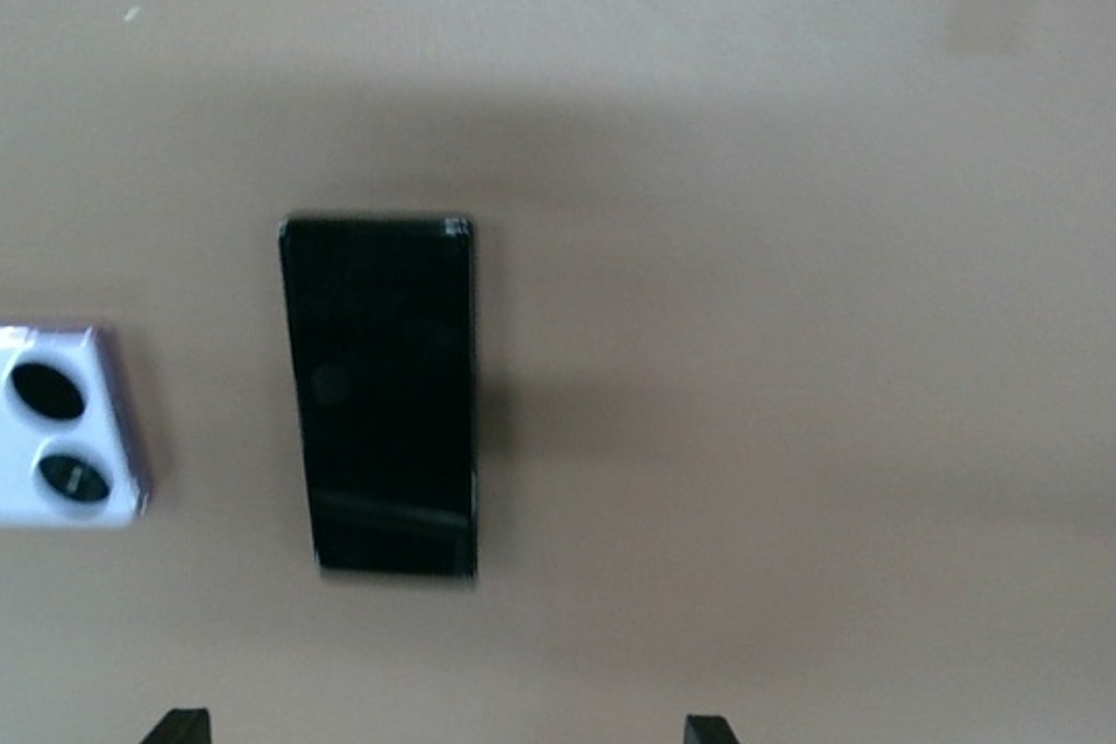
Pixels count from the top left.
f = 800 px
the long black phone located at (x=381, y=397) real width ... 71 millimetres.
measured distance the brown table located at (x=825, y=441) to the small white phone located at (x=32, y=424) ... 324 millimetres.
